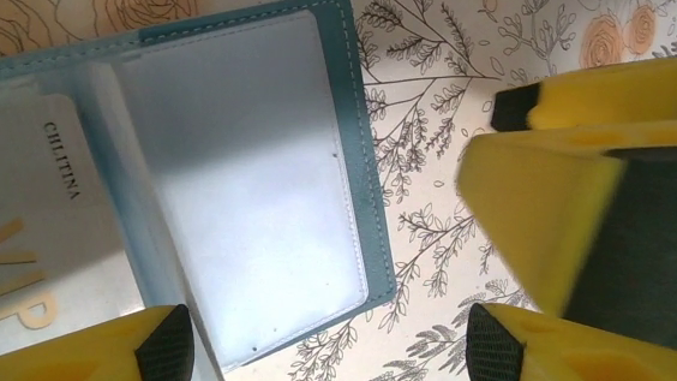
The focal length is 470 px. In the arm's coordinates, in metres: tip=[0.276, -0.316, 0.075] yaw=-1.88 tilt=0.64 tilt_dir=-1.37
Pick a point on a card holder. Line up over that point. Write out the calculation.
Card holder: at (257, 178)
Where the gripper would land: (235, 253)
Gap right in the picture ≈ 0.007 m
Gap up in the picture ≈ 0.021 m
Picture right, in the arm's axes = (cos(yaw), sin(yaw)) = (cos(-1.88), sin(-1.88)) = (-0.304, -0.953)
Picture up, in the arm's axes = (-sin(yaw), cos(yaw)) = (0.953, -0.304)
Move = gap right × picture right + gap up × picture up = 0.007 × (-0.304, -0.953) + 0.021 × (0.953, -0.304) = (0.018, -0.013) m
Goal = tip + move = (0.276, -0.316) + (0.018, -0.013) = (0.294, -0.329) m
Distance to move = √(0.018² + (-0.013)²) = 0.022 m
Lined up before moving (within 0.02 m)? 0.022 ≥ 0.02, so no
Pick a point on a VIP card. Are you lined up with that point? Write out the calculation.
VIP card: at (5, 262)
Where the gripper would land: (235, 253)
Gap right in the picture ≈ -0.055 m
Gap up in the picture ≈ 0.010 m
Picture right, in the arm's axes = (cos(yaw), sin(yaw)) = (cos(-1.88), sin(-1.88)) = (-0.304, -0.953)
Picture up, in the arm's axes = (-sin(yaw), cos(yaw)) = (0.953, -0.304)
Move = gap right × picture right + gap up × picture up = -0.055 × (-0.304, -0.953) + 0.010 × (0.953, -0.304) = (0.026, 0.049) m
Goal = tip + move = (0.276, -0.316) + (0.026, 0.049) = (0.302, -0.267) m
Distance to move = √(0.026² + 0.049²) = 0.055 m
Lined up (within 0.02 m)? 0.055 ≥ 0.02, so no
